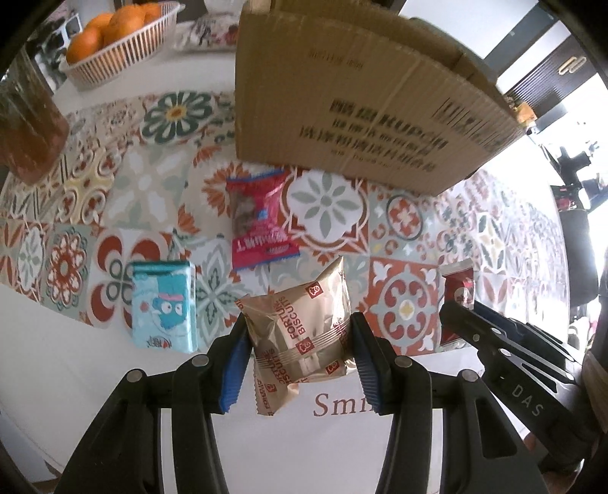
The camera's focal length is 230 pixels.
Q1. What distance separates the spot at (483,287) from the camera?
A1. 25 cm

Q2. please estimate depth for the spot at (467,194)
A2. 28 cm

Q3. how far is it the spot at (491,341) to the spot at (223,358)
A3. 14 cm

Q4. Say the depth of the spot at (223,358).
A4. 8 cm

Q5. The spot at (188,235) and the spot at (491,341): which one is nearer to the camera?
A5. The spot at (491,341)

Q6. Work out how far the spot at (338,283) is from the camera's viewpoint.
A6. 11 cm

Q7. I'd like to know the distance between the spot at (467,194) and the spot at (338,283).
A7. 31 cm

